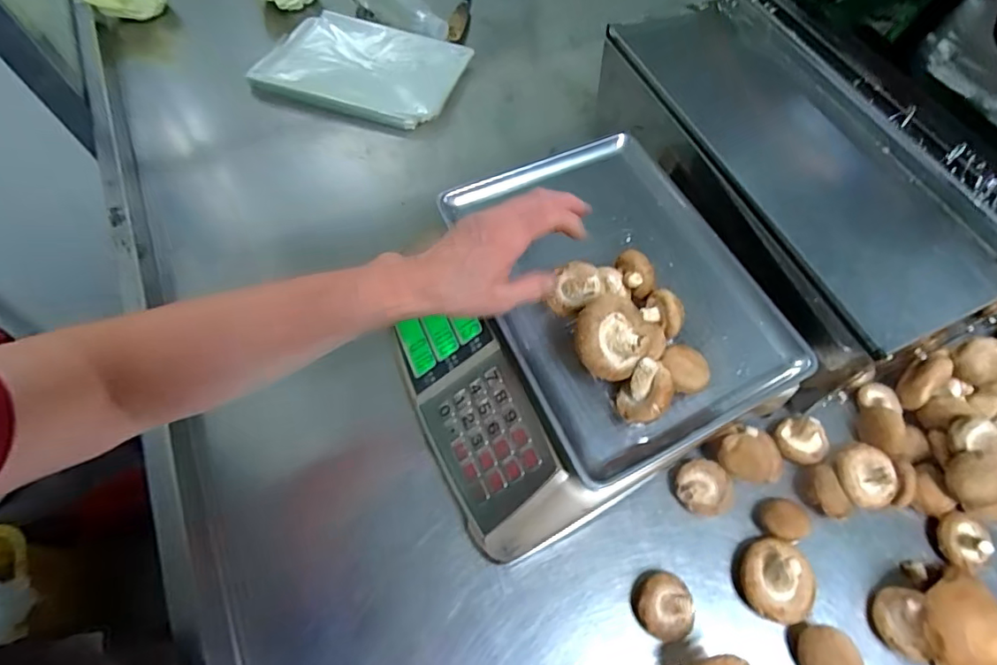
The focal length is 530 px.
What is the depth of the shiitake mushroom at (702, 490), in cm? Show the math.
Edges: (672, 487), (732, 487)
Actual size: about 5.8 cm
Size in pixels = 732 - 672 = 60 px
Distance = focal length * actual size / size in pixels = 530 * 5.8 / 60 = 51.2 cm
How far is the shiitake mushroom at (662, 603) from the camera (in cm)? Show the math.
Edges: (663, 571), (663, 644)
Actual size: about 6.2 cm
Size in pixels = 644 - 571 = 73 px
Distance = focal length * actual size / size in pixels = 530 * 6.2 / 73 = 45.0 cm
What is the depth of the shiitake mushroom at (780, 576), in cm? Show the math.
Edges: (775, 538), (775, 623)
Actual size: about 7.4 cm
Size in pixels = 623 - 538 = 85 px
Distance = focal length * actual size / size in pixels = 530 * 7.4 / 85 = 46.1 cm
